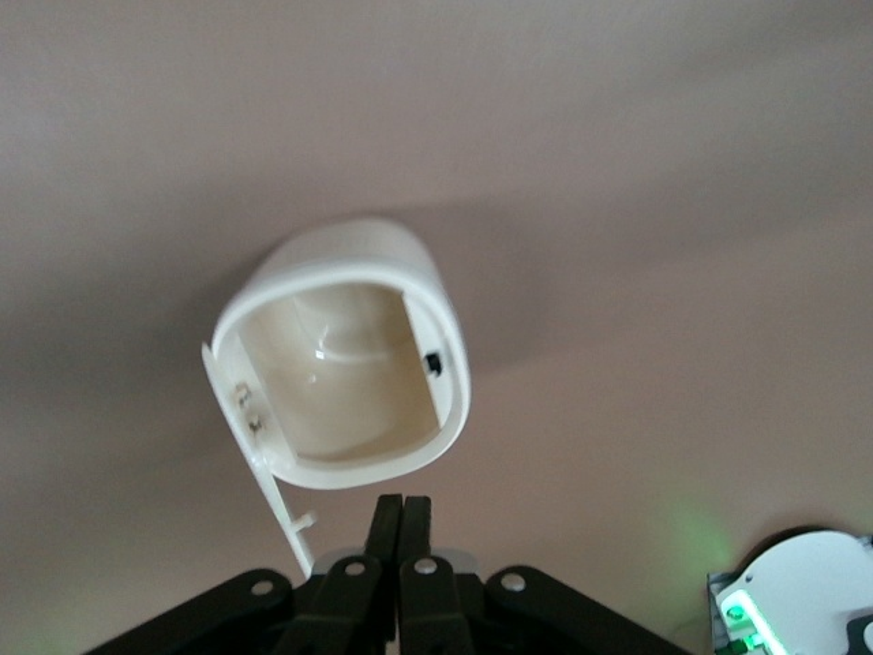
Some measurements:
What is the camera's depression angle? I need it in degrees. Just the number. 64
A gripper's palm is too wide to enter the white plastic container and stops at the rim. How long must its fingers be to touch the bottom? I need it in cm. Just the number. 12.4
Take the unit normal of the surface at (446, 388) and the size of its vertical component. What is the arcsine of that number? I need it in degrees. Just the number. 83
